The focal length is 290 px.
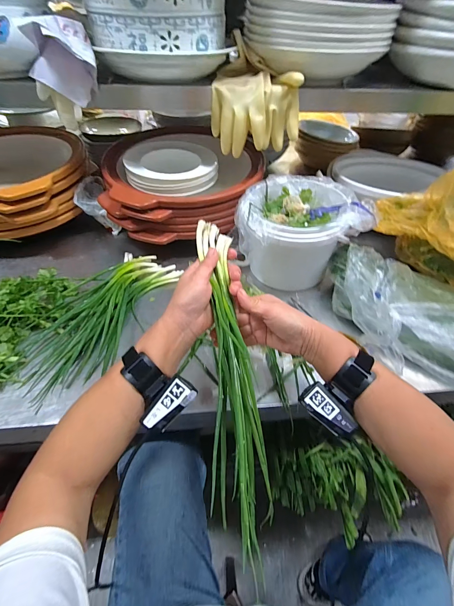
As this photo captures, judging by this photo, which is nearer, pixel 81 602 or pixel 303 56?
pixel 81 602

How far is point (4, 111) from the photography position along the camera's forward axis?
3.148 ft

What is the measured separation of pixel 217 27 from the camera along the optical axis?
0.542m

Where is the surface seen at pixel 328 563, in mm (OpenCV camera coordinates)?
(285, 734, 822)

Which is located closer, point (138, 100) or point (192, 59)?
point (192, 59)

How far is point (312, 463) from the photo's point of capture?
57.8 cm

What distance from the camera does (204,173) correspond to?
0.659 m

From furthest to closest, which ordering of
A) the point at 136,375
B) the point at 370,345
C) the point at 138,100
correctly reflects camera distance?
the point at 138,100
the point at 370,345
the point at 136,375

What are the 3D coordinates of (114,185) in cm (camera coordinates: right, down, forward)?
(-24.5, -25.7, 63.8)

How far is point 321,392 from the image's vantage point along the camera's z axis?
357 mm

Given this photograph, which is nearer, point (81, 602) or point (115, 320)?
point (81, 602)

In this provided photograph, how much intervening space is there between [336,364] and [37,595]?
1.122 ft

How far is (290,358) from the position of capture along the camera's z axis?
0.511m

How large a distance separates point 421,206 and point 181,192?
1.700 feet

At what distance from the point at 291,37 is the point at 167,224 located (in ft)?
1.479

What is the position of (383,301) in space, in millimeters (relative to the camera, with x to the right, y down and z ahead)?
(239, -3, 445)

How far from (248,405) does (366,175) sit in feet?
3.059

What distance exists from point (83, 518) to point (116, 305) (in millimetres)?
330

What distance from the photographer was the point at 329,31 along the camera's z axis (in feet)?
1.916

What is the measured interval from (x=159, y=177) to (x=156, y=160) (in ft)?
0.216

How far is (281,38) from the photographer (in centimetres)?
59.1

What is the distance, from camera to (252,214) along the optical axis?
0.536 m

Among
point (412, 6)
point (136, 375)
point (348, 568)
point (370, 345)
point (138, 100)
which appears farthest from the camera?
point (138, 100)
